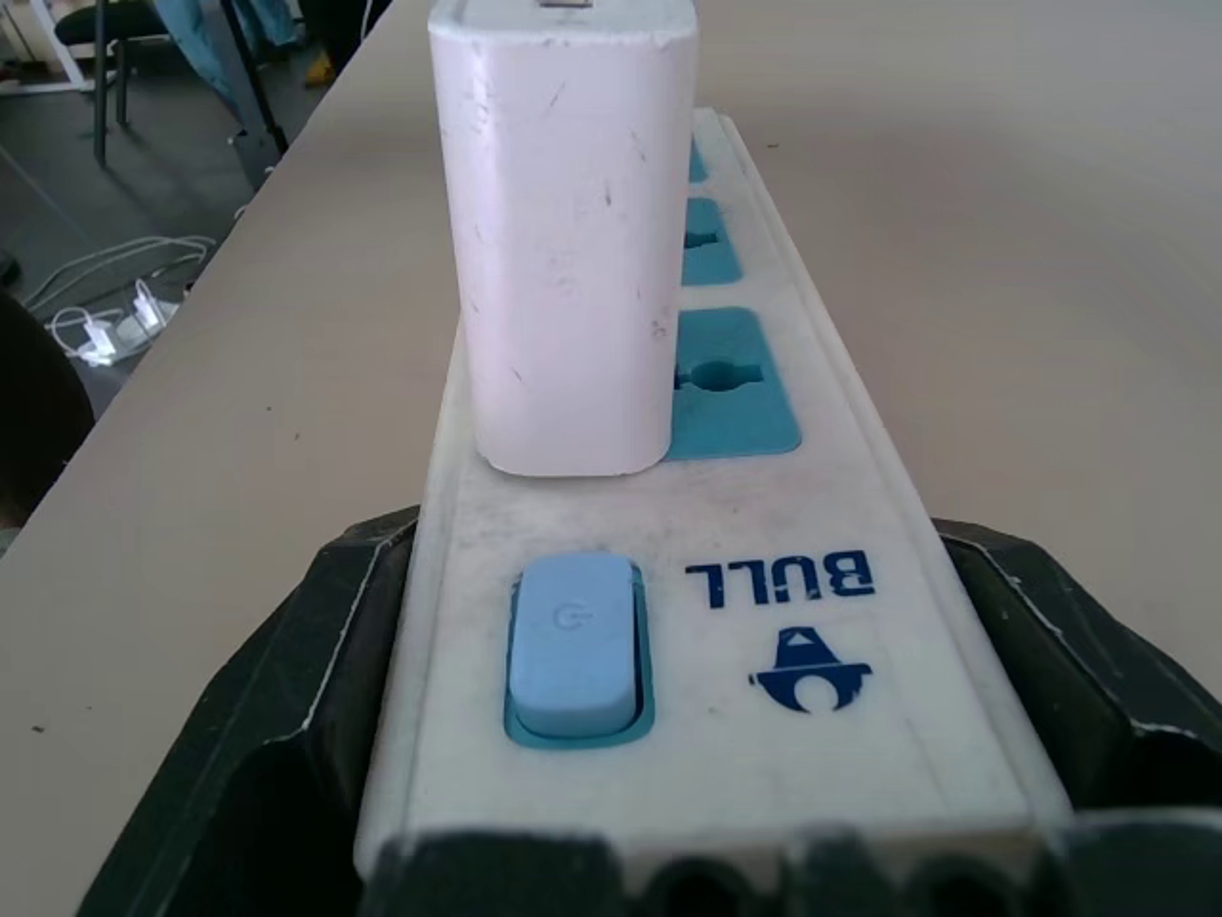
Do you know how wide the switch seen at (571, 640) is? approximately 11 millimetres
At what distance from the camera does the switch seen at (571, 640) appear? approximately 67 millimetres
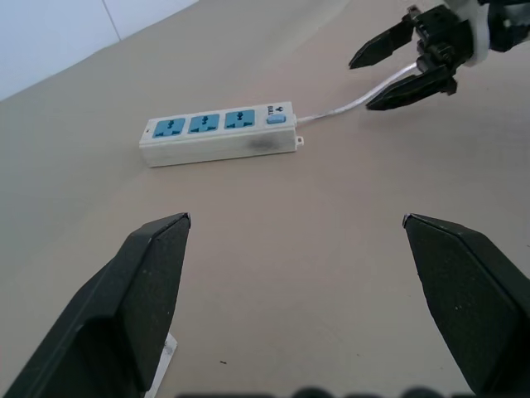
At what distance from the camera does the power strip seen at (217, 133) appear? approximately 353 millimetres
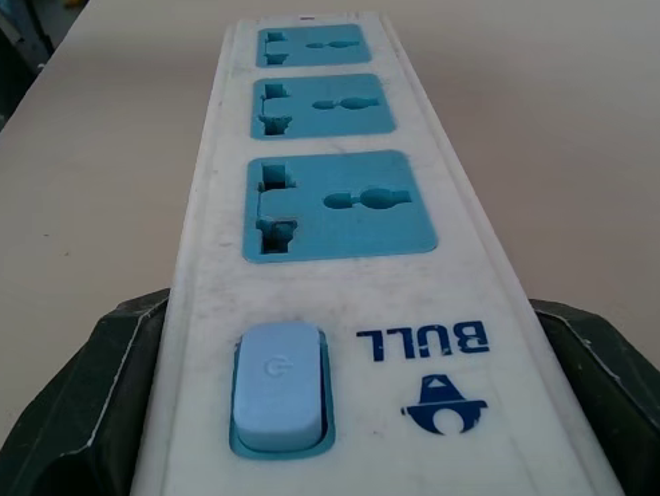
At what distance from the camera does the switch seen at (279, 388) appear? approximately 65 millimetres
